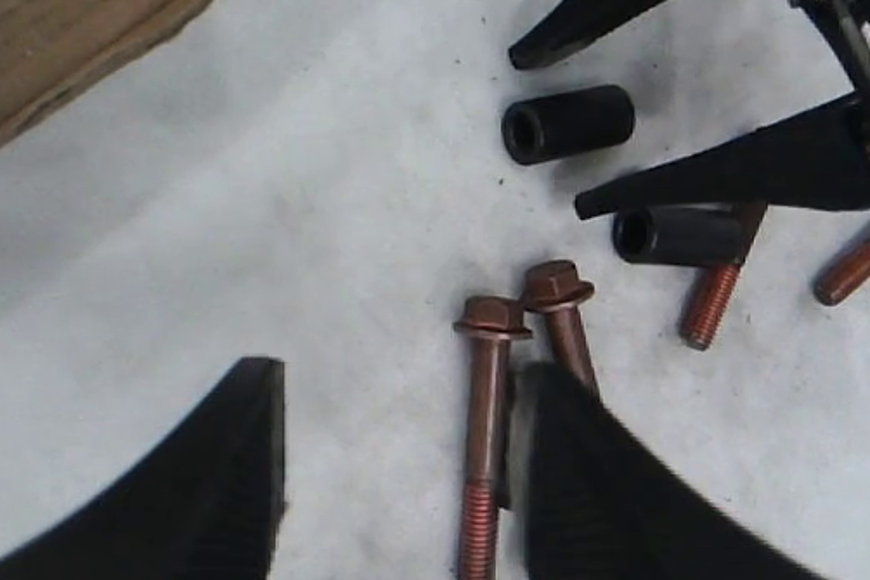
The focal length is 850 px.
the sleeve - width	0.017 metres
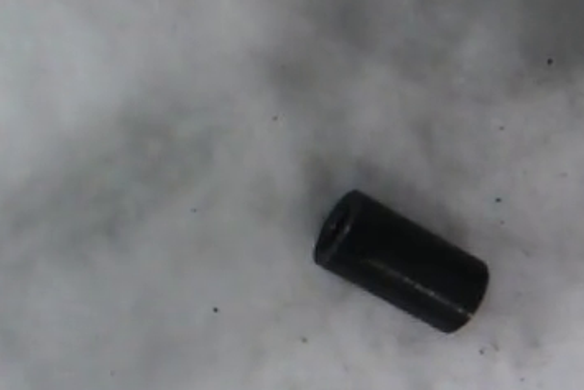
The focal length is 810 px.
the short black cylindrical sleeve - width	0.016 metres
